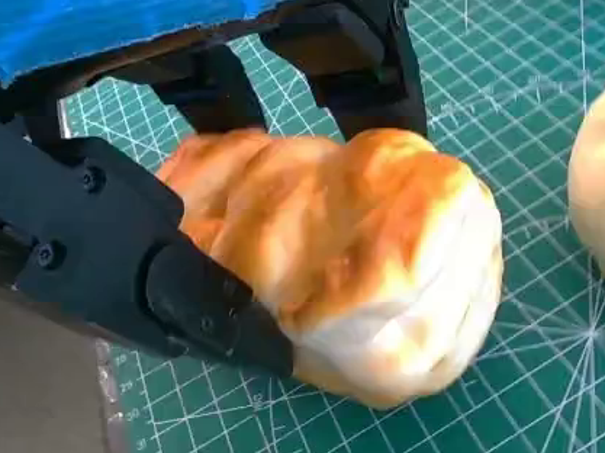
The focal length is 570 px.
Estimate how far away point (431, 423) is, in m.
0.14
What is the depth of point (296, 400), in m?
0.15
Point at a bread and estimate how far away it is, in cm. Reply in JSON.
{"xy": [366, 238], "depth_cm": 11.9}
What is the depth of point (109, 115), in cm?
26.3
